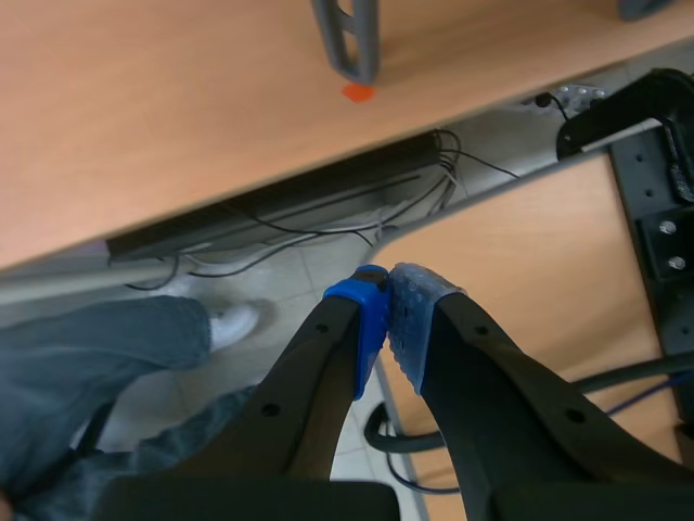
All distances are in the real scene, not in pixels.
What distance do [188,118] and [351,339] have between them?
14.81 inches

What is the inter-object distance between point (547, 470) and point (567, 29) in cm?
41.8

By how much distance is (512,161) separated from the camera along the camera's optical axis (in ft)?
3.533

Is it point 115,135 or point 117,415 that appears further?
point 117,415

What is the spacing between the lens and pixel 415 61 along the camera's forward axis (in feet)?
1.248

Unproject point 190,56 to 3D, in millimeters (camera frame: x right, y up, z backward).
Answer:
(-150, 200, -399)

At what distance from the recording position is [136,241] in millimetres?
585

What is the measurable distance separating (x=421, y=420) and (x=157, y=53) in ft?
1.384

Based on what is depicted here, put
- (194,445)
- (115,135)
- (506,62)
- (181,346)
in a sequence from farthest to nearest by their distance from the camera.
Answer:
(181,346) > (194,445) > (115,135) > (506,62)

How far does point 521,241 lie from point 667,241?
11.3 centimetres

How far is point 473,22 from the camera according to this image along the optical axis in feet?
1.225

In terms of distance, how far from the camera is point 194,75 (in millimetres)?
399

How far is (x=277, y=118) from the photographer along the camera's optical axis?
395 millimetres

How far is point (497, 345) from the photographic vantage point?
0.277 ft

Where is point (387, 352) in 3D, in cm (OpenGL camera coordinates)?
(3.4, -7.5, -38.6)

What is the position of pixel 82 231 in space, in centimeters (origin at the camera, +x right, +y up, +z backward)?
(-26.7, 3.7, -42.2)

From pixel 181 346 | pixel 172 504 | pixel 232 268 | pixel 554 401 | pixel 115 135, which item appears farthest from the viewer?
pixel 232 268

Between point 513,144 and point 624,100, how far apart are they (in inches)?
28.70

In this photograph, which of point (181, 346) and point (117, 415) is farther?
point (117, 415)

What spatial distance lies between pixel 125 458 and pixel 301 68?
0.717m

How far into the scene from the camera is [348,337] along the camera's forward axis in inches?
3.73

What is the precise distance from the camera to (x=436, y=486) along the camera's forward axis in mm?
387
